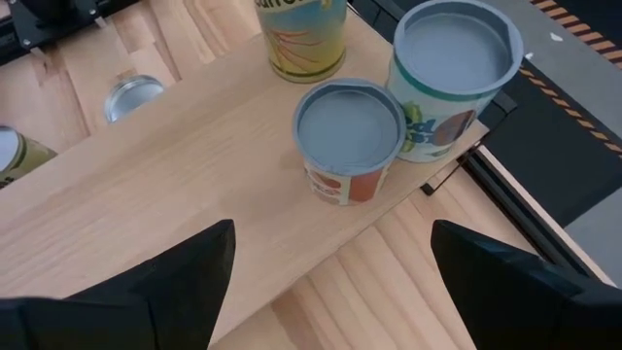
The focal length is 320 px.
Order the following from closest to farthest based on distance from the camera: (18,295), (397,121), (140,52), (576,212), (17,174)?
1. (397,121)
2. (18,295)
3. (17,174)
4. (140,52)
5. (576,212)

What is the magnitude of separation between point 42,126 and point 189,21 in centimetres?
26.5

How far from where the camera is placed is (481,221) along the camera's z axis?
1.173 feet

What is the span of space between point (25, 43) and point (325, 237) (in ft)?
1.889

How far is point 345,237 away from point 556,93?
1.663 meters

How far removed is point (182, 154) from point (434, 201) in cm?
28.0

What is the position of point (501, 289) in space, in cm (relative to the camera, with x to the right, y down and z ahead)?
(4.6, 2.7, 7.5)

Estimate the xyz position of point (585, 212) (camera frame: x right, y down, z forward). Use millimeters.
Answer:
(1073, 136, 1206)

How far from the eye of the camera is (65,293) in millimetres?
216

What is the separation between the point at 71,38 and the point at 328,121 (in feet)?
1.771

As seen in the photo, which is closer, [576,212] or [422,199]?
[422,199]

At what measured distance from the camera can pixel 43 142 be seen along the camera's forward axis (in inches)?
17.18

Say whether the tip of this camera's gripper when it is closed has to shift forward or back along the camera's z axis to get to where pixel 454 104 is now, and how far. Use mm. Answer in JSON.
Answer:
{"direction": "forward", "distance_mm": 51}

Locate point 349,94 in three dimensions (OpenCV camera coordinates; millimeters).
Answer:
(26, -52, 200)

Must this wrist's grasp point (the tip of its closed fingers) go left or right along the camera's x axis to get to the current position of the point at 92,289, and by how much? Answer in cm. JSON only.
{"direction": "left", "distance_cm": 5.2}

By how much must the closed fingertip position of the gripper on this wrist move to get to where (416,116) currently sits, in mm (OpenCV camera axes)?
(52, -53, 71)

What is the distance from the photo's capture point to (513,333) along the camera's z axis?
0.234ft

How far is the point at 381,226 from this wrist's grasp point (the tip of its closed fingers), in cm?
26.6

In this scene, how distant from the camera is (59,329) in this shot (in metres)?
0.040

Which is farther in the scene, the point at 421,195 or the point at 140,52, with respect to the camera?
the point at 140,52

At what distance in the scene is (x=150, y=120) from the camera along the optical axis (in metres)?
0.265

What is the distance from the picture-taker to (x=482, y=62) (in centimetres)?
17.1

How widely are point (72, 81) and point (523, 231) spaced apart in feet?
2.108

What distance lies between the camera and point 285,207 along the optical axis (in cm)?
22.9

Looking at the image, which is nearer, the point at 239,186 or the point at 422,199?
the point at 239,186

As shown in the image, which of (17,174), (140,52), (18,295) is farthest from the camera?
(140,52)

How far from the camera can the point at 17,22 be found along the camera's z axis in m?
0.501
